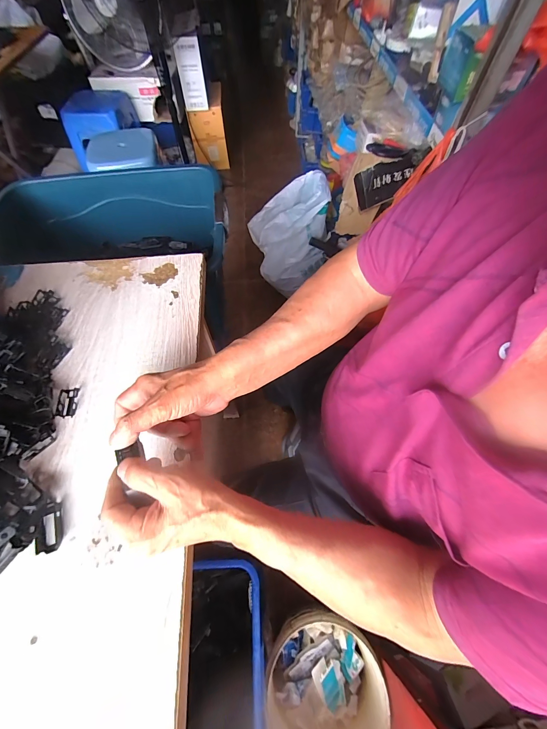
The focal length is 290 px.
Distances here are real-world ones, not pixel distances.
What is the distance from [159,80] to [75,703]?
2404mm

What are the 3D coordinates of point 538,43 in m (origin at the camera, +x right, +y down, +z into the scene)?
(0.356, -0.430, 0.388)

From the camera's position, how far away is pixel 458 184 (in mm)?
223

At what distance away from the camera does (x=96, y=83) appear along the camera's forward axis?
170.6 centimetres

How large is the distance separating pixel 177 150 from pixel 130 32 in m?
0.576

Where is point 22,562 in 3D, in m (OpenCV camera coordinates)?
(-0.260, 0.205, 0.300)

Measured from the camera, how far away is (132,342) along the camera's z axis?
43.1 centimetres

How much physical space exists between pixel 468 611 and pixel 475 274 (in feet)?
0.857

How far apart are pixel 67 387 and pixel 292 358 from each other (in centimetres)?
31.6

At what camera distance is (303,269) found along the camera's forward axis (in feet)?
4.240

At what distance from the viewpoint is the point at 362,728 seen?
67.6 centimetres

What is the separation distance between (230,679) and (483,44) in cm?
133.8

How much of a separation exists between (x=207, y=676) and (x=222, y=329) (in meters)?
1.093

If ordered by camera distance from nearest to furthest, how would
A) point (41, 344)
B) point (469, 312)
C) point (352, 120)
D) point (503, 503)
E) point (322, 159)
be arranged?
point (503, 503) → point (469, 312) → point (41, 344) → point (352, 120) → point (322, 159)

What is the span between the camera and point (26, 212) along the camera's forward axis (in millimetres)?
779

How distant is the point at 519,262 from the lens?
182 mm

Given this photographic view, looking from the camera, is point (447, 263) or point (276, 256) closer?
point (447, 263)

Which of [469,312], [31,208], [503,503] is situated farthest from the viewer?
[31,208]

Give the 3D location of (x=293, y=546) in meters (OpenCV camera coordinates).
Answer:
(0.019, 0.172, 0.273)

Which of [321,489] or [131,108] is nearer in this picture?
[321,489]

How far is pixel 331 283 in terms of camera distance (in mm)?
341

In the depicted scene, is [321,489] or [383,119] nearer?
[321,489]

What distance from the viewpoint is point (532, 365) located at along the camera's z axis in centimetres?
17.5
